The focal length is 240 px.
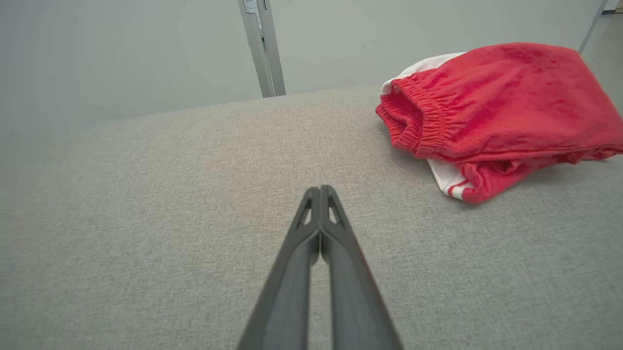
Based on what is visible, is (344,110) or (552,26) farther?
(552,26)

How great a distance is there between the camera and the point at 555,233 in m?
0.169

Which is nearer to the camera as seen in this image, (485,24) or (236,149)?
(236,149)

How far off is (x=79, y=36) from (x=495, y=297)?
942 mm

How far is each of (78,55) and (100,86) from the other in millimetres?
90

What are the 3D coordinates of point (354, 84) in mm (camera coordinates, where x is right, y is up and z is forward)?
(137, 273, 736)

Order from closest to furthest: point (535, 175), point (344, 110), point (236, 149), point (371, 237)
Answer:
point (371, 237), point (535, 175), point (236, 149), point (344, 110)

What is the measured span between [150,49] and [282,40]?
354mm

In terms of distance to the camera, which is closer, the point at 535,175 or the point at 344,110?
the point at 535,175

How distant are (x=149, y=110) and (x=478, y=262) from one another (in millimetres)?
868

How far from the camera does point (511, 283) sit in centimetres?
14.8

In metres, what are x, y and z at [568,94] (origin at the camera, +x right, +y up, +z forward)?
(0.215, 0.066, 0.188)

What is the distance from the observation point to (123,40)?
0.603 metres

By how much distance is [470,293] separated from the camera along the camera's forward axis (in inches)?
5.79

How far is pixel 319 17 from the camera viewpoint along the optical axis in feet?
2.037

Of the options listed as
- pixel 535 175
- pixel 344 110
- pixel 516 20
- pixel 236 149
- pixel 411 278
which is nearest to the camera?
pixel 411 278

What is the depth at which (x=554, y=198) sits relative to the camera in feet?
0.630

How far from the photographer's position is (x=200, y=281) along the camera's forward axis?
0.170 metres

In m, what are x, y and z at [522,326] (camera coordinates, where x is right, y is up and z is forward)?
(0.123, -0.089, 0.132)

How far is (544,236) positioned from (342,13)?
65.4cm

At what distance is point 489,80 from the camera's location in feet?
0.720

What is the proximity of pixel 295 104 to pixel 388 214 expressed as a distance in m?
0.245

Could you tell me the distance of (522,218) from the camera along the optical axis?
7.12 inches
